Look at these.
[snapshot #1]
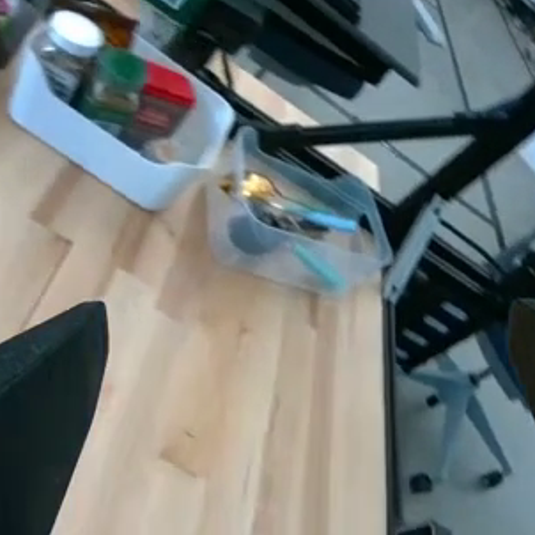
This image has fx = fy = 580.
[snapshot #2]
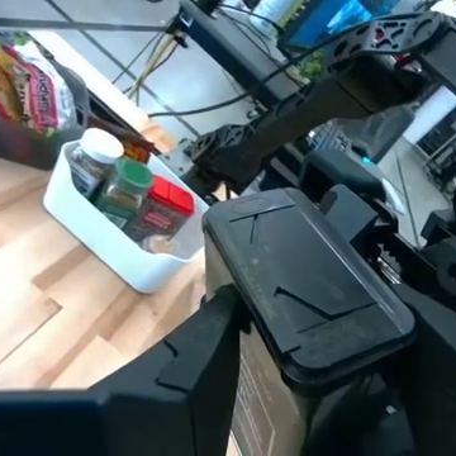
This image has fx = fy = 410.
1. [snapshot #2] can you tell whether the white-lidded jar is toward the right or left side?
Left
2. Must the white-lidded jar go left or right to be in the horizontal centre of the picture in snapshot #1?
Right
